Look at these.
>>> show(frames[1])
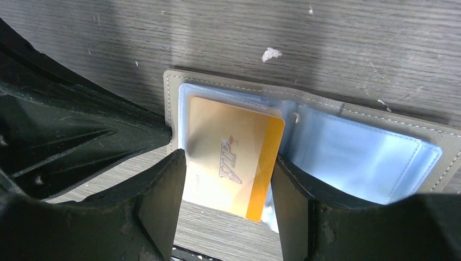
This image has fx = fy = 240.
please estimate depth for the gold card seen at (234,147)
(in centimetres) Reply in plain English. The distance between the camera and the gold card seen at (234,147) comes out to 13.8 cm.
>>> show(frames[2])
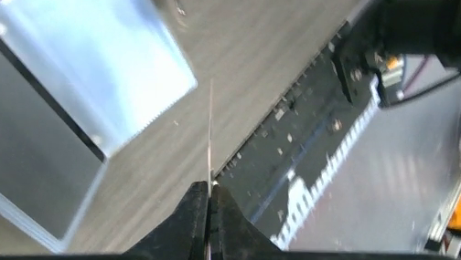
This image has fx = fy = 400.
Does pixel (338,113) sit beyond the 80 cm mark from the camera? nope
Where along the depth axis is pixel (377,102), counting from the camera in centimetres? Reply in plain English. Pixel (377,102) appears at a camera distance of 48.4 cm.
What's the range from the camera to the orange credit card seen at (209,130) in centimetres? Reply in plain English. The camera is separated from the orange credit card seen at (209,130) by 28.8 cm.
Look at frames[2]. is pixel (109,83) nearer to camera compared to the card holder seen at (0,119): nope
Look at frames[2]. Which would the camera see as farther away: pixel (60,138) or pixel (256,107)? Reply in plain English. As for pixel (60,138) and pixel (256,107), the farther away is pixel (256,107).
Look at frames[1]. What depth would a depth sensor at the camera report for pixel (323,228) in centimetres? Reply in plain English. Looking through the camera, pixel (323,228) is about 6.4 cm away.
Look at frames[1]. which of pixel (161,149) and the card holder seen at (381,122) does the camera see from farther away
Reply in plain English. Seen from the camera, of pixel (161,149) and the card holder seen at (381,122) the further one is pixel (161,149).
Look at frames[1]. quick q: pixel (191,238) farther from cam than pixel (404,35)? yep
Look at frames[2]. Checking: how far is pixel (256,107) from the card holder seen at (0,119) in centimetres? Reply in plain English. Taking depth into account, pixel (256,107) and the card holder seen at (0,119) are 20.0 cm apart.
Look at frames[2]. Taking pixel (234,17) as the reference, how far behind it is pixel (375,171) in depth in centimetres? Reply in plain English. Along the viewing axis, pixel (375,171) lies beyond pixel (234,17) by 22.6 cm.
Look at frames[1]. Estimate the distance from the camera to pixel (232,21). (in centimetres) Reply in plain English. Relative to the camera, pixel (232,21) sits at a depth of 12.2 cm.
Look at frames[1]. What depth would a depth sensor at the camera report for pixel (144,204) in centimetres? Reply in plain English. From where the picture was taken, pixel (144,204) is about 8.1 cm away.
